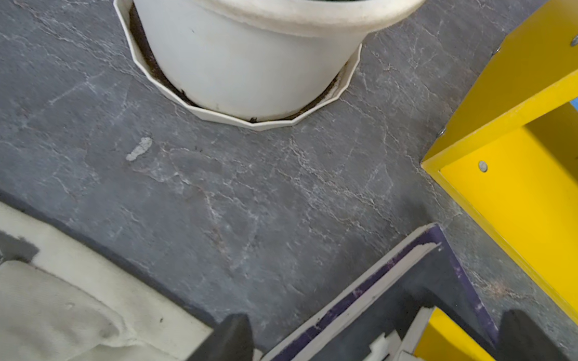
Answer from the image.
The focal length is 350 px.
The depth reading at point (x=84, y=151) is 23 cm.
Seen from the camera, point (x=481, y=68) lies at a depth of 32 cm.
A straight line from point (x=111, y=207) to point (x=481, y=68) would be 33 cm long.
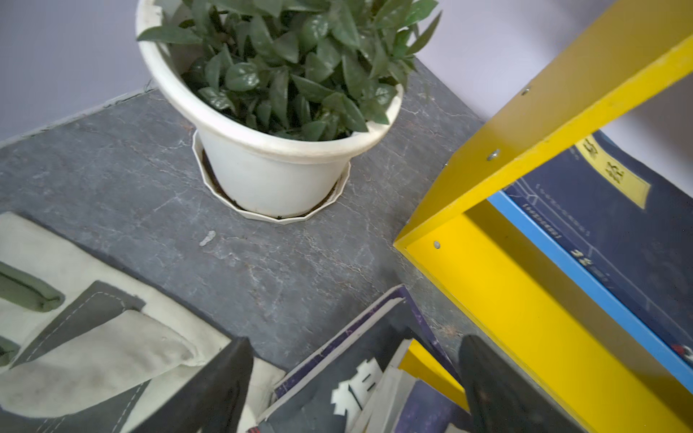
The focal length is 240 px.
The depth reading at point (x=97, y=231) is 21 cm.
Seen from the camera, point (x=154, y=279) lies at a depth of 21 cm.
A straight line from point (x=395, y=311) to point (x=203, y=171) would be 22 cm long.
